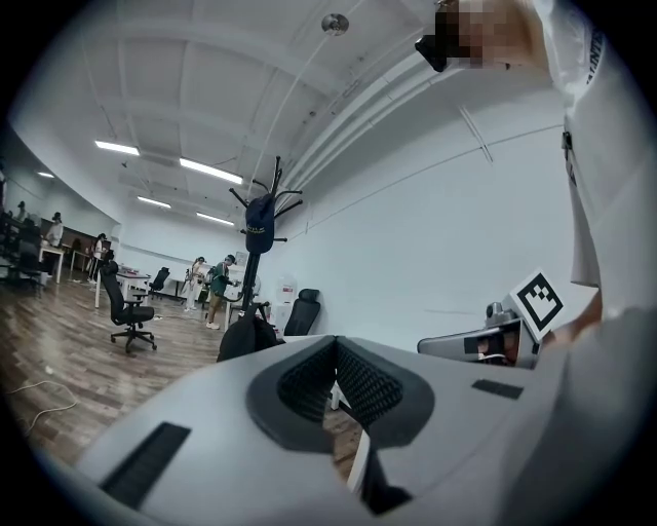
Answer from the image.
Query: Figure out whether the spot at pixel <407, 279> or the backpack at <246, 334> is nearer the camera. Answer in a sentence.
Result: Between the spot at pixel <407, 279> and the backpack at <246, 334>, the nearer to the camera turns out to be the backpack at <246, 334>.
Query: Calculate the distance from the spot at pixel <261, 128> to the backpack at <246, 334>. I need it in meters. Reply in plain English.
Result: Straight-line distance, the spot at pixel <261, 128> to the backpack at <246, 334>: 3.15 m.
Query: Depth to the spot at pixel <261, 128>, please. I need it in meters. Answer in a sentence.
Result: The depth of the spot at pixel <261, 128> is 2.07 m.
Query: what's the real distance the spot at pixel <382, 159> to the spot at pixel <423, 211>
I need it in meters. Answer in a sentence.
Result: A straight line from the spot at pixel <382, 159> to the spot at pixel <423, 211> would be 0.88 m long.
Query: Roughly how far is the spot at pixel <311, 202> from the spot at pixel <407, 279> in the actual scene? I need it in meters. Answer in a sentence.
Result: The Euclidean distance from the spot at pixel <311, 202> to the spot at pixel <407, 279> measures 2.23 m.
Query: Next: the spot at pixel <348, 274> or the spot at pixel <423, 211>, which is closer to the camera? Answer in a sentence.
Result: Between the spot at pixel <348, 274> and the spot at pixel <423, 211>, the one more in the foreground is the spot at pixel <423, 211>.
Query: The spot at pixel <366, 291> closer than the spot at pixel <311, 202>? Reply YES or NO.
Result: YES
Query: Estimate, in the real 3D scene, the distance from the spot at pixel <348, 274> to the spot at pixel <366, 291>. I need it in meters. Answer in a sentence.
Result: The spot at pixel <348, 274> and the spot at pixel <366, 291> are 0.30 m apart.
